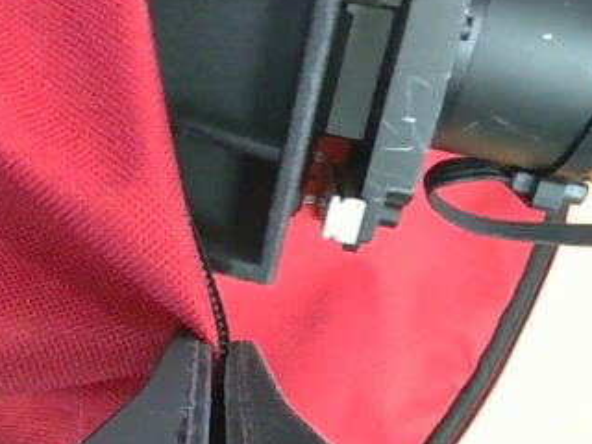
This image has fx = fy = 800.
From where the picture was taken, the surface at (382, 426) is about 12.8 in away.
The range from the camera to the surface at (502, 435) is 17.3 in.
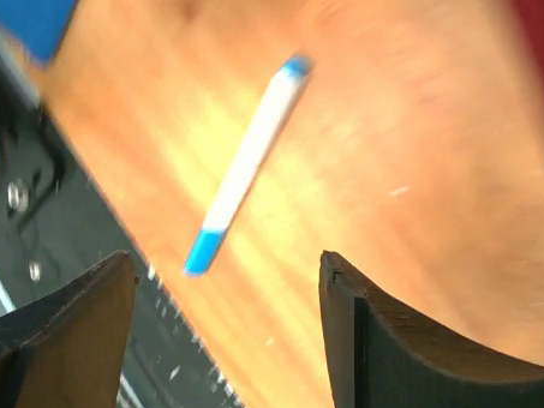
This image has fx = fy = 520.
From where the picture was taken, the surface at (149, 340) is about 11.9 in away.
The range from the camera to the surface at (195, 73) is 10.6 in.
